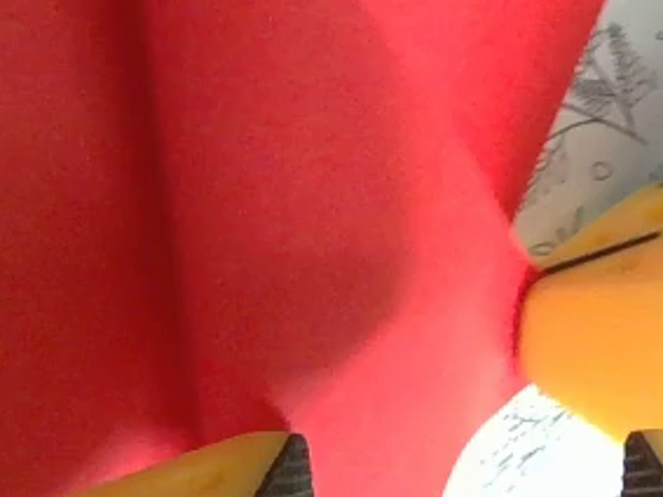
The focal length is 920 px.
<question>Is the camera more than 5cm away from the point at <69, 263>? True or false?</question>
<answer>true</answer>
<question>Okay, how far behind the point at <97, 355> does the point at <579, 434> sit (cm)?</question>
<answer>From the camera, the point at <579, 434> is more distant than the point at <97, 355> by 7.6cm.</answer>
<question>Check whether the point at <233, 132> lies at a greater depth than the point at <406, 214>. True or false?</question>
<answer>false</answer>
